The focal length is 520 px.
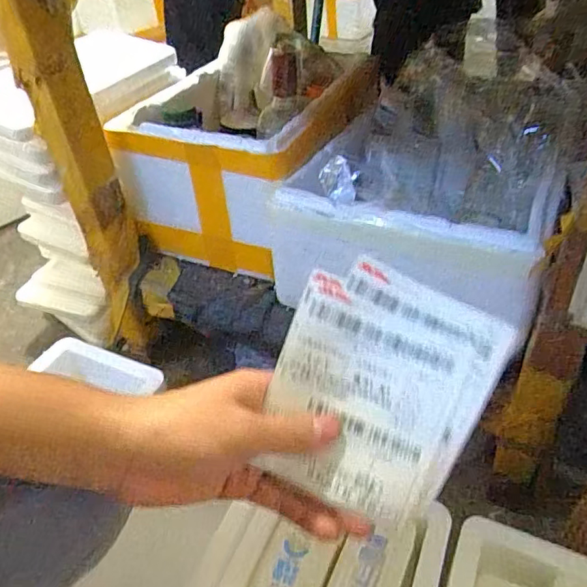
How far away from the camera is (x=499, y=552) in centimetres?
39.2

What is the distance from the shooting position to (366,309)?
12.21 inches

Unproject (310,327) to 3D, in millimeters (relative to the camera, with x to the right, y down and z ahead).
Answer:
(10, 20, 305)

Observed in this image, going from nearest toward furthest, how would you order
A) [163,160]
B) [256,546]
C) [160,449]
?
[160,449] < [256,546] < [163,160]

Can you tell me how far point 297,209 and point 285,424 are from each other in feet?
0.856

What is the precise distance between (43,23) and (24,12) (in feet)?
0.062

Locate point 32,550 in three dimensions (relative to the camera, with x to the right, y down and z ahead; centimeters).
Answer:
(-14.7, 14.5, 29.3)

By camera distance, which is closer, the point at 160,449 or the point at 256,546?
the point at 160,449

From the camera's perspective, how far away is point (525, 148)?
1.548 feet

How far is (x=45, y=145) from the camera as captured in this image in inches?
22.18

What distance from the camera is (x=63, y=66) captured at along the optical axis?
1.701ft

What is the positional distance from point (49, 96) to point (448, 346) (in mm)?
455

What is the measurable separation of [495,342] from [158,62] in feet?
2.024

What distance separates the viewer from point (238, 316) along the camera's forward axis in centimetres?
60.4

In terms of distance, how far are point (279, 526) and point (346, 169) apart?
1.068 feet

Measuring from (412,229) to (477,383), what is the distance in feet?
0.649

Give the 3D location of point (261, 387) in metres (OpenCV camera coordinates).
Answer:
(-0.018, 0.054, 0.298)

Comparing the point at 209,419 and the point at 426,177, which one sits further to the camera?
the point at 426,177

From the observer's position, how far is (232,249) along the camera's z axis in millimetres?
623

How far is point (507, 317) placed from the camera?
0.448 m

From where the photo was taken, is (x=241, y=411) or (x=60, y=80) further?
(x=60, y=80)

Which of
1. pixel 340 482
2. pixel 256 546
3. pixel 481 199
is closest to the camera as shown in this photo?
pixel 340 482

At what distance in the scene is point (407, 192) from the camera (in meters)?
0.544
